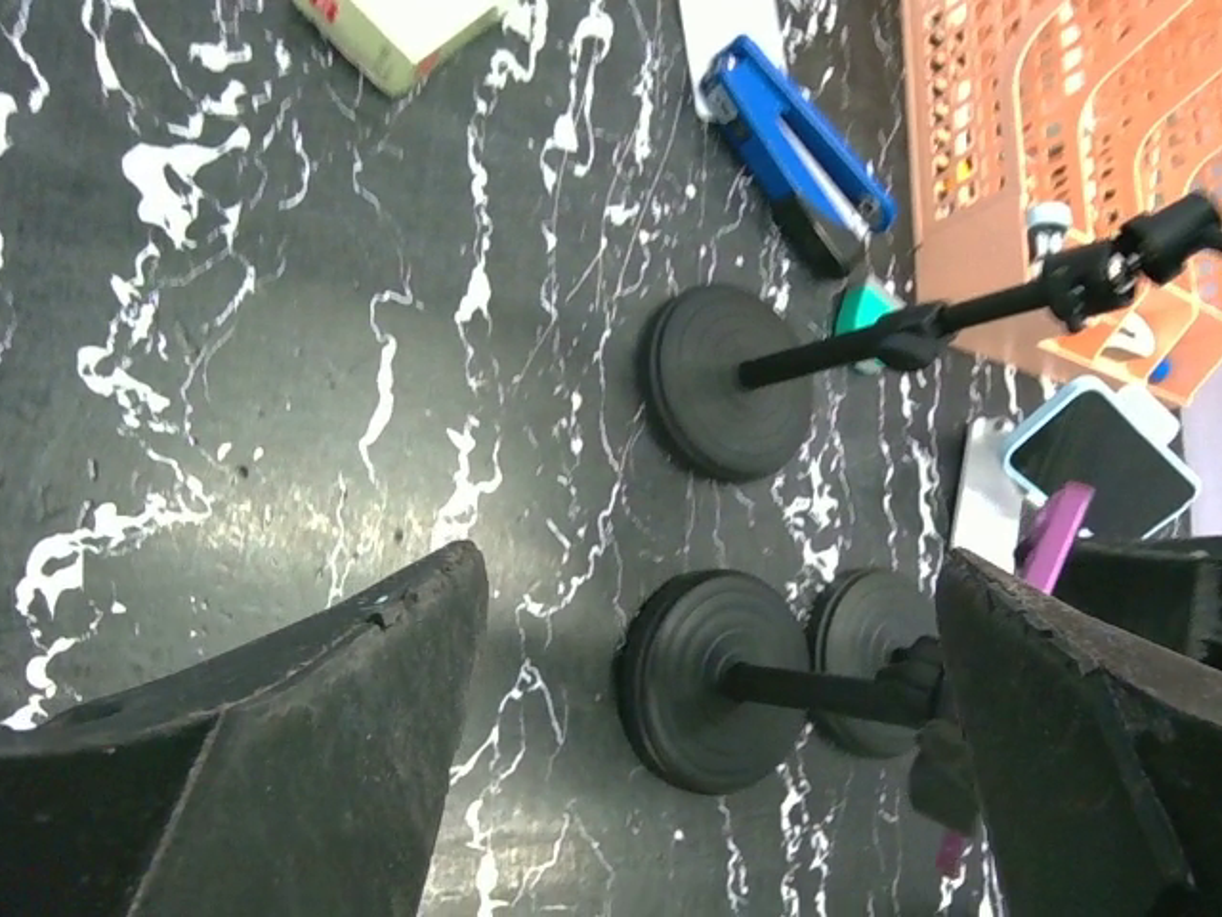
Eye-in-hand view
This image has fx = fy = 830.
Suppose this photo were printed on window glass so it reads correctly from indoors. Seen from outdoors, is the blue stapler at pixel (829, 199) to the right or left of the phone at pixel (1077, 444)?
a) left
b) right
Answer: b
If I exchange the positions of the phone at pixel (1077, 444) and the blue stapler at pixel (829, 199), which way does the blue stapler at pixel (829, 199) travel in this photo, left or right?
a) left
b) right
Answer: b
